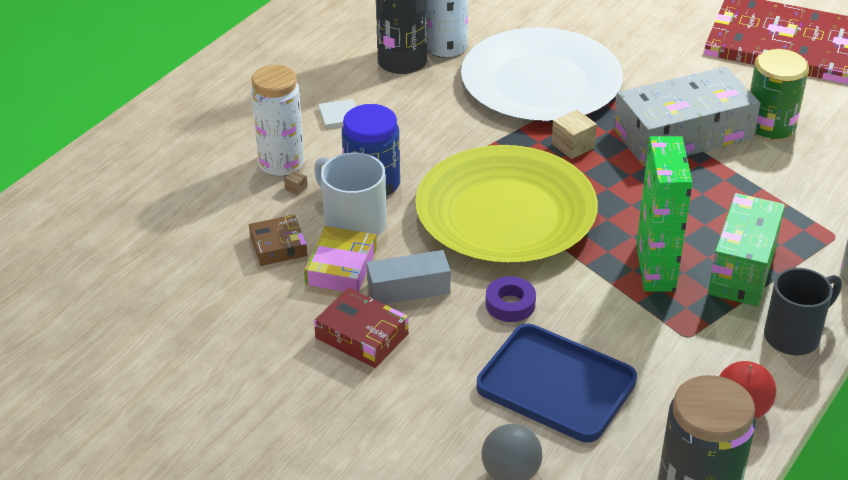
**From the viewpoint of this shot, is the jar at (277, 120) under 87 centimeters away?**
no

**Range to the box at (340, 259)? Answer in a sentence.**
The box at (340, 259) is at a depth of 180 centimeters.

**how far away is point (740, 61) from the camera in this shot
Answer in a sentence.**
Point (740, 61) lies at roughly 217 centimeters from the camera.

